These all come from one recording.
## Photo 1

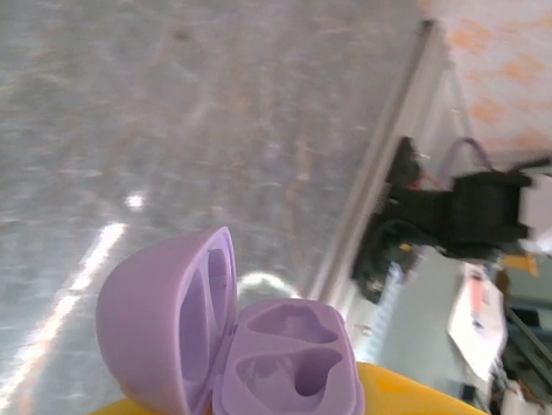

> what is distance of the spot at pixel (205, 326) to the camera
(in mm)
69 mm
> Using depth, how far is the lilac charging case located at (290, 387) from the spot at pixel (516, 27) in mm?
693 mm
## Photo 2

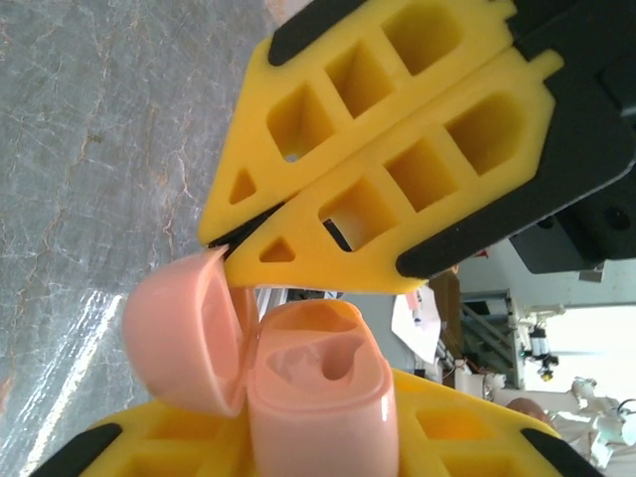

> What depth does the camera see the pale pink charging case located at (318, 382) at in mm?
63 mm
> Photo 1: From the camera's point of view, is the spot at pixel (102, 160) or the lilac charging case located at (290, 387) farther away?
The spot at pixel (102, 160)
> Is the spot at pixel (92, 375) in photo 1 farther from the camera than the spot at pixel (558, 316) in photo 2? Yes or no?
No
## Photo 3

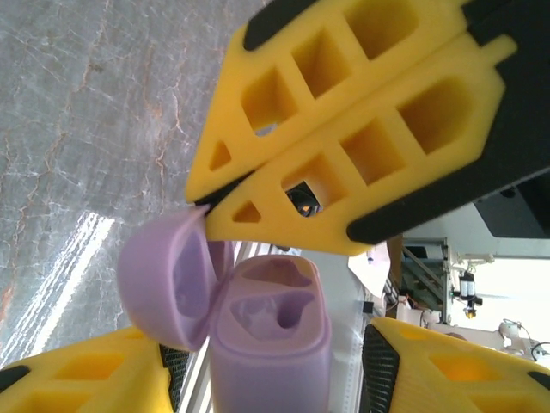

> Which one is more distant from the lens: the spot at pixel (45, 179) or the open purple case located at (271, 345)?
The spot at pixel (45, 179)
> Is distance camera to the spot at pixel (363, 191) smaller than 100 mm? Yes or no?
Yes
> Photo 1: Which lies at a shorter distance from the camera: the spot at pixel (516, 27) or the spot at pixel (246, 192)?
The spot at pixel (246, 192)
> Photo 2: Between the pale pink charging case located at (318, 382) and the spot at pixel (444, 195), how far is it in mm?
37 mm
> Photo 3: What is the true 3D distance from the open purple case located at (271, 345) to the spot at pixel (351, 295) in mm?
771 mm
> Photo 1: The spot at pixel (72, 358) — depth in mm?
228 mm
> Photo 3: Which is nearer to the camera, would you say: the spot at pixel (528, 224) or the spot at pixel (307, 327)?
The spot at pixel (307, 327)
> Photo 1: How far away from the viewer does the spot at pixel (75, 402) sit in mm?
229 mm
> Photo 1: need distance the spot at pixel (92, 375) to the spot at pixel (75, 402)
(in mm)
15 mm
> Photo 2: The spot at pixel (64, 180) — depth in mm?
277 mm
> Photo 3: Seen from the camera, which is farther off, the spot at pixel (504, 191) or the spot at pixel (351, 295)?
The spot at pixel (351, 295)
